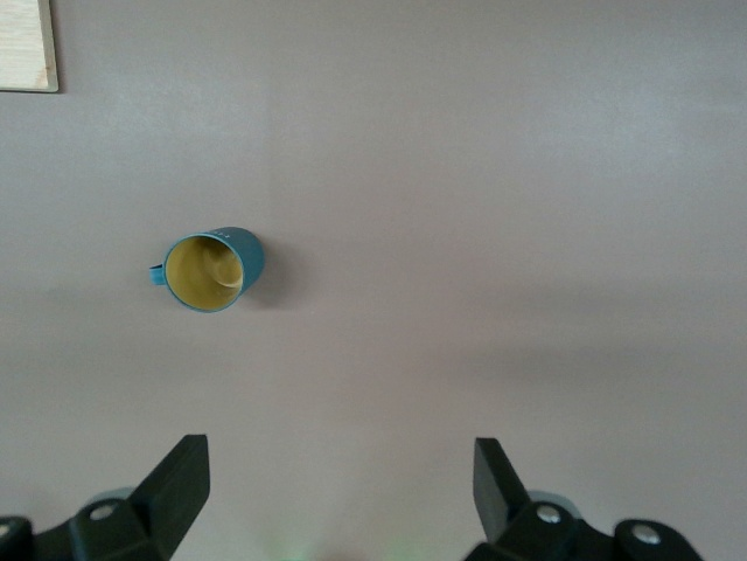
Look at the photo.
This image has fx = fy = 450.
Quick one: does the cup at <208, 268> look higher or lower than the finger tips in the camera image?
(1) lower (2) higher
(2)
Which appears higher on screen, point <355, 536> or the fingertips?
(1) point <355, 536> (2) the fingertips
(2)
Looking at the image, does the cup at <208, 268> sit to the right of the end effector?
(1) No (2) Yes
(1)
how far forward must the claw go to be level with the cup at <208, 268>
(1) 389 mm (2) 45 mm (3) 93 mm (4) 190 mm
(1)
